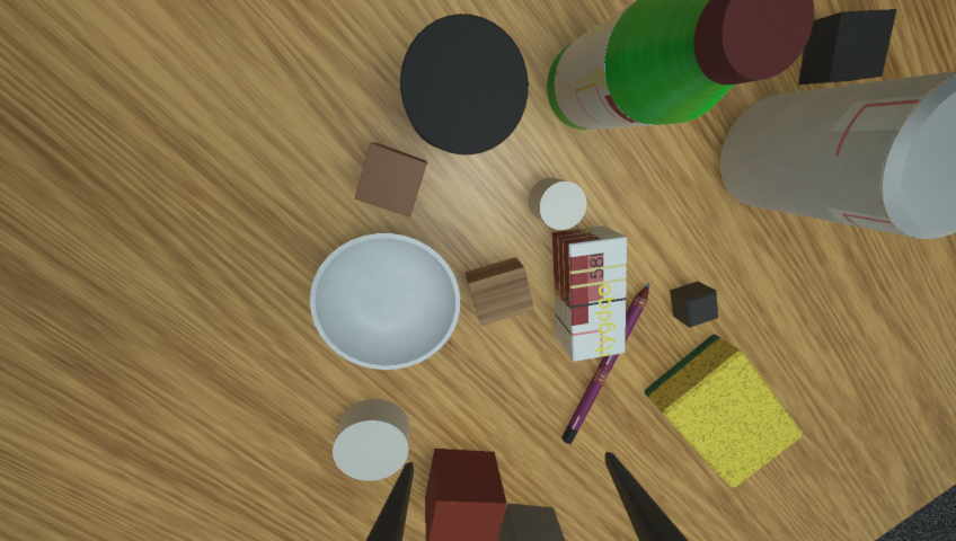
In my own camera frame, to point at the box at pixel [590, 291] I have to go up.
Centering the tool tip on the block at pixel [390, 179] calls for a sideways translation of 58 millimetres left.
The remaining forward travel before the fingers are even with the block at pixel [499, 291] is 120 millimetres.
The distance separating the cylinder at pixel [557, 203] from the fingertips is 150 millimetres.
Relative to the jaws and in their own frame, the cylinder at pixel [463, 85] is 16 millimetres left, 139 millimetres up and 49 millimetres forward.
